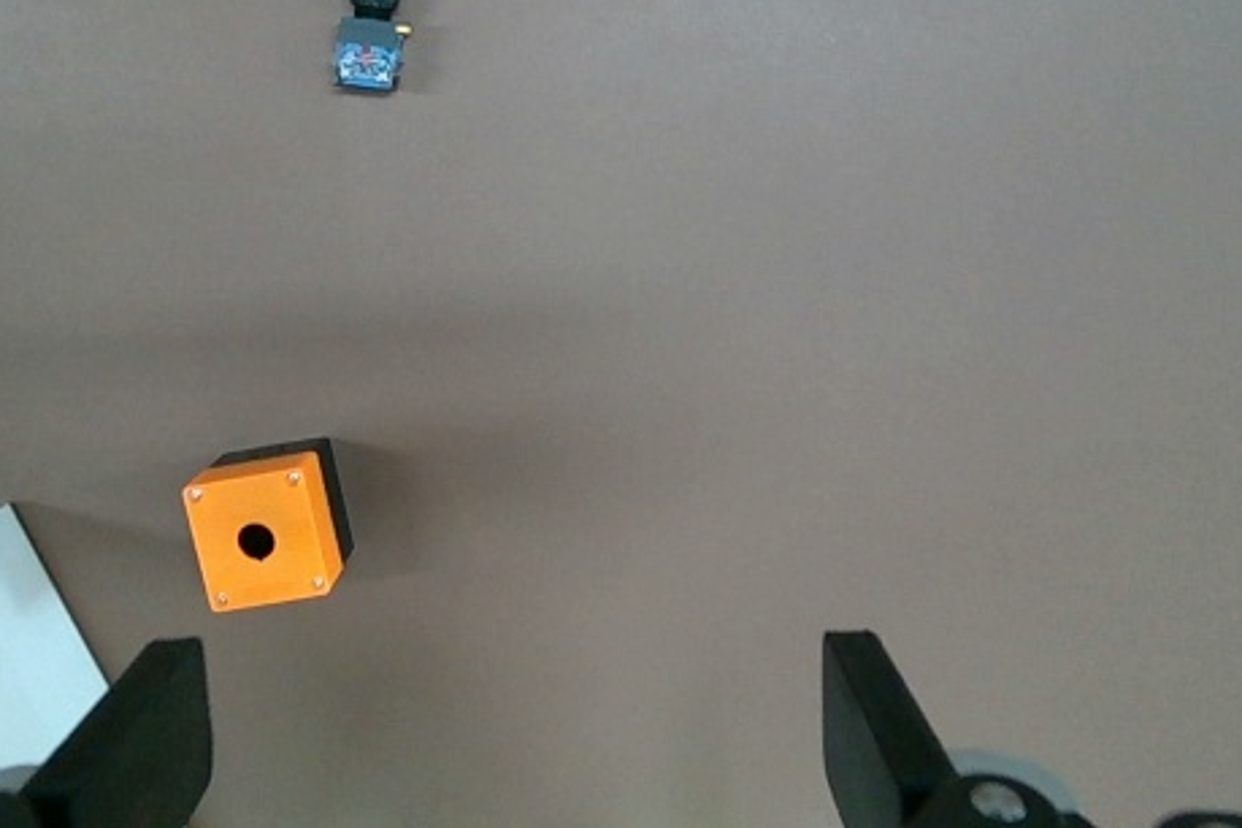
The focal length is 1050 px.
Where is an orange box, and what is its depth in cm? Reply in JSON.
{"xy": [269, 523], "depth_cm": 60.0}
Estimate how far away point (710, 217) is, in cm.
63.4
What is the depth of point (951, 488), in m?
0.657
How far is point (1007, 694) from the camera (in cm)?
67.6
